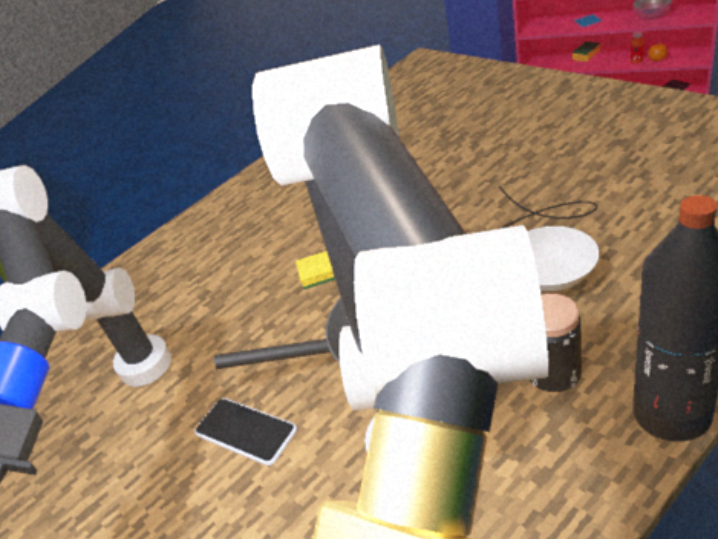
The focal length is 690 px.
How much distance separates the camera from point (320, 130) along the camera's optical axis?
54.9 cm

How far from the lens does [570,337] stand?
0.852m

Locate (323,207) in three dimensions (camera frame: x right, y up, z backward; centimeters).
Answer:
(-3.2, 5.5, -62.7)

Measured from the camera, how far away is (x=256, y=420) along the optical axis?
0.980 metres

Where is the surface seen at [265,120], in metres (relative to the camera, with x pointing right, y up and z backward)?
(-0.077, 0.121, -0.568)

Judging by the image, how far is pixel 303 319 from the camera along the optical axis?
1.134m

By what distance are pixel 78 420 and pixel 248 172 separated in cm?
68.6

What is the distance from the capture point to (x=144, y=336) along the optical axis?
108.6cm

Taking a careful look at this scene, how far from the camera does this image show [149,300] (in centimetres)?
126.6

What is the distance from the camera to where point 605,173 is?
125.1cm

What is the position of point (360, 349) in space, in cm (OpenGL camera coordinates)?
(0.1, -8.7, -74.6)

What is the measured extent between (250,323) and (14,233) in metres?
0.442

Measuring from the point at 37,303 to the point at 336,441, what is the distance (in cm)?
42.0

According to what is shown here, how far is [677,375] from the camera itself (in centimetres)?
75.8

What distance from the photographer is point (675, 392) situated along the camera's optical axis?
77.5cm
